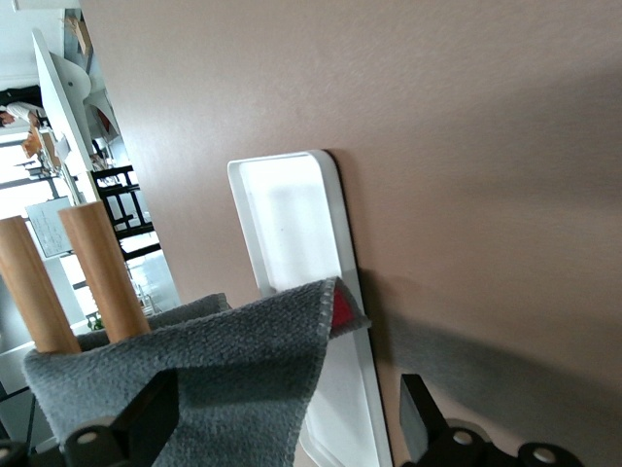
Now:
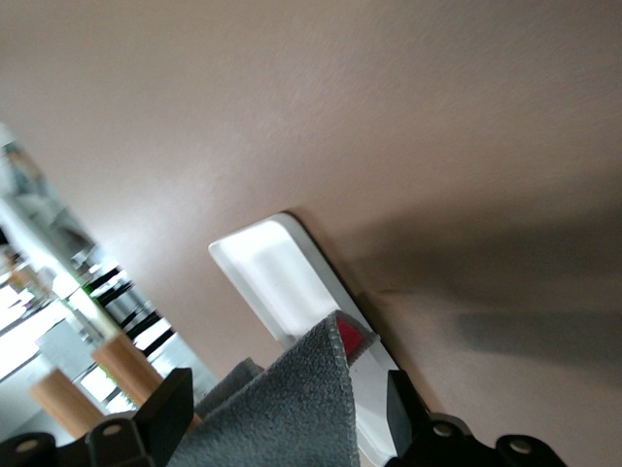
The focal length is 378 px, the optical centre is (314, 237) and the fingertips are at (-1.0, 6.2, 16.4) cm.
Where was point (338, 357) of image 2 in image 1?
[322, 325]
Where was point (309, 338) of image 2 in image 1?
[298, 292]
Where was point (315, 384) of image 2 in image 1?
[286, 343]
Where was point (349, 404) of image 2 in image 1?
[312, 379]
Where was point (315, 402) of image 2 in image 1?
[279, 362]
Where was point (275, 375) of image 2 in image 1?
[247, 316]
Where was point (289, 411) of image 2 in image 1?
[247, 359]
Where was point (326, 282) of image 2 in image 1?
[338, 244]
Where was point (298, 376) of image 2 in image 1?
[272, 327]
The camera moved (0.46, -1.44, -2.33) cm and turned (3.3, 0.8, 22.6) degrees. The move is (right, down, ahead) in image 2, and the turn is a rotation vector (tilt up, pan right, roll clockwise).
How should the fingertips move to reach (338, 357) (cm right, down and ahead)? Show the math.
In image 1: (322, 325)
Lens distortion: small
Without the rotation = (322, 325) rotated by (-3.3, -0.8, -22.6) degrees = (355, 339)
Shift in y = 339 - 357 = -18 px
Pixels from centre = 339 - 237 = 102 px
Depth = (focal length * move down - pixels from centre * move ahead) / shift = (378 * (-1.44) - 102 * (-2.33)) / (-18) = (-544.32 - (-237.66)) / (-18) = -306.66 / (-18) = 17.0 cm
Right of the camera = (x - centre x) * depth / focal length = (338 - 314) * 17.0 / 378 = 1.1 cm
Down from the camera = (y - centre y) * depth / focal length = (357 - 237) * 17.0 / 378 = 5.4 cm
From the fingertips = (right, down, depth) - fingertips = (1.1, 5.4, 17.0) - (-1.0, 6.2, 16.4) = (2.1, -0.8, 0.6) cm
Is that point where the fingertips would close? maybe
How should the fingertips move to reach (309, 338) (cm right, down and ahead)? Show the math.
In image 1: (298, 292)
Lens distortion: small
Without the rotation = (298, 292) rotated by (-3.3, -0.8, -22.6) degrees = (320, 317)
Shift in y = 317 - 338 = -21 px
Pixels from centre = 317 - 237 = 80 px
Depth = (focal length * move down - pixels from centre * move ahead) / shift = (378 * (-1.44) - 80 * (-2.33)) / (-21) = (-544.32 - (-186.4)) / (-21) = -357.92 / (-21) = 17.0 cm
Right of the camera = (x - centre x) * depth / focal length = (309 - 314) * 17.0 / 378 = -0.2 cm
Down from the camera = (y - centre y) * depth / focal length = (338 - 237) * 17.0 / 378 = 4.5 cm
From the fingertips = (right, down, depth) - fingertips = (-0.2, 4.5, 17.0) - (-1.0, 6.2, 16.4) = (0.8, -1.7, 0.6) cm
Is that point where the fingertips would close? maybe
